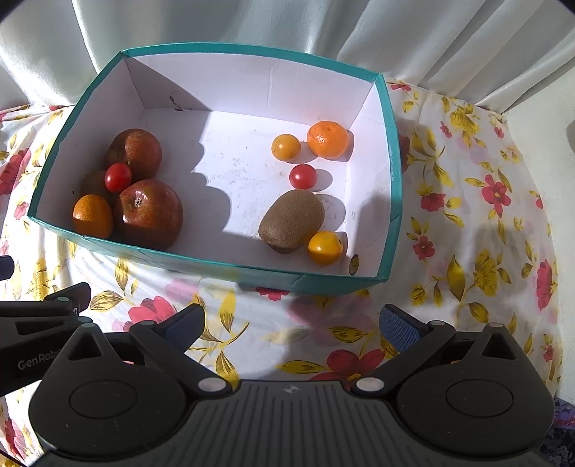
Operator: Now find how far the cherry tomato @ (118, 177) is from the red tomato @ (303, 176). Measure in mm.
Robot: 184 mm
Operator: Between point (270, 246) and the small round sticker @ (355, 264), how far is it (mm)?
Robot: 80 mm
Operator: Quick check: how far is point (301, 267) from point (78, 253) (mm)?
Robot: 258 mm
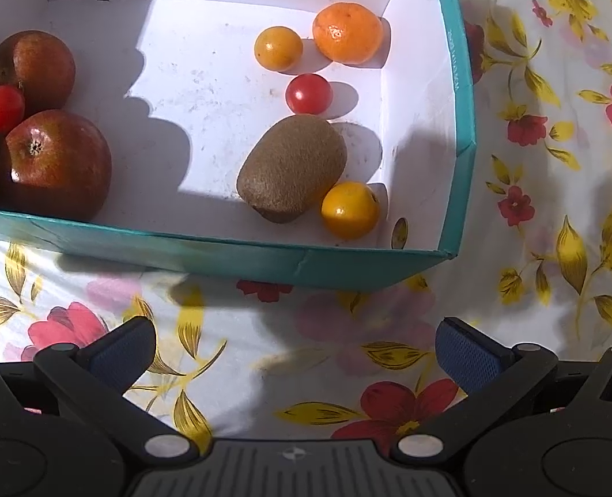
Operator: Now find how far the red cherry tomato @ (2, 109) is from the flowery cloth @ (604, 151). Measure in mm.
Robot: 445 mm
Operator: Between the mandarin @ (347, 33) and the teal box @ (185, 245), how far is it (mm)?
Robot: 186 mm
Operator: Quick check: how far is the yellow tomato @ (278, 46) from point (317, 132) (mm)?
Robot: 70 mm
